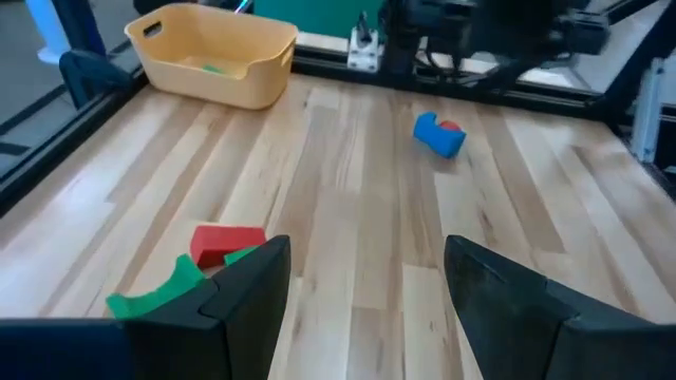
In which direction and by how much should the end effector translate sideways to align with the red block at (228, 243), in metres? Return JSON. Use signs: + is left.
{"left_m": 0.106}
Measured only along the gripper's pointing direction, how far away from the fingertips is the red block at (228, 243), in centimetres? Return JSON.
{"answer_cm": 16.2}
